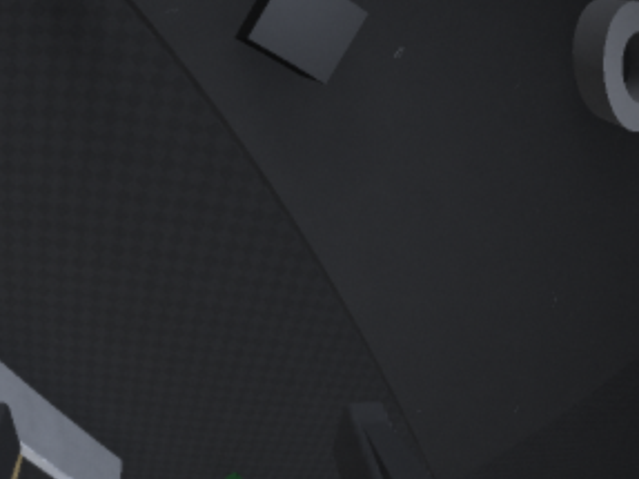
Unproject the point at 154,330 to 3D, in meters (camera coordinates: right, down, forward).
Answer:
(-0.452, 0.250, 1.232)

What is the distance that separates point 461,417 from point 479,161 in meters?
0.154

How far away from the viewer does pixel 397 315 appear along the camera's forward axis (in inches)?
8.52

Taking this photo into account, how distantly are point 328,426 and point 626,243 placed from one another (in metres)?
1.498

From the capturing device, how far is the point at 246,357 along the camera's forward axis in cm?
135.8

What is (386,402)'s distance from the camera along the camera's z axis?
161.1 centimetres

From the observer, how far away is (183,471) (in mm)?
1507

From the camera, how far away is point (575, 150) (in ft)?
0.682

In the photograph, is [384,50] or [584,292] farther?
[584,292]

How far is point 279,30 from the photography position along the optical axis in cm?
12.7

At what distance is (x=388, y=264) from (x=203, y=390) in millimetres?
1307

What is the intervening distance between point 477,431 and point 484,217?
14.8 centimetres

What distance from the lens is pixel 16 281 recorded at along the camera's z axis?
104.8cm

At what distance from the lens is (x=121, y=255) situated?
1.114m

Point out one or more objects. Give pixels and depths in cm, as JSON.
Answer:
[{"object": "cube", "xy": [301, 23], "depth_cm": 12.8}]

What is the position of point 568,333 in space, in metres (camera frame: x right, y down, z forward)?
(0.155, 0.047, 0.262)
